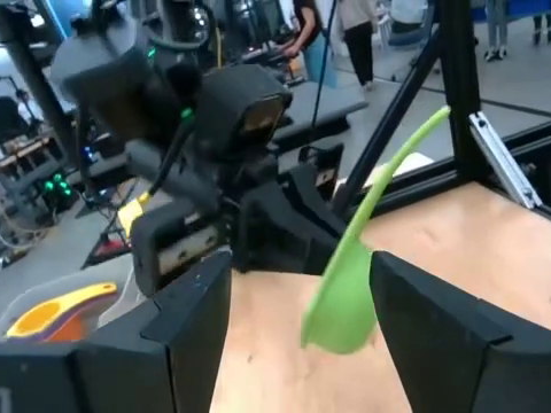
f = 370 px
(1) What's the camera depth reading for point 457,241 in centimetres? Number only.
Solution: 46.4
(2) Could you estimate how far point 16,187 is from the camera in centimetres? Number only.
Solution: 403.1
(3) Could you check if point 520,301 is closer to the camera than 90 centimeters?
Solution: Yes
(4) Please estimate how far point 483,304 lies from point 77,103. [centimetres] Number only.
Solution: 23.7
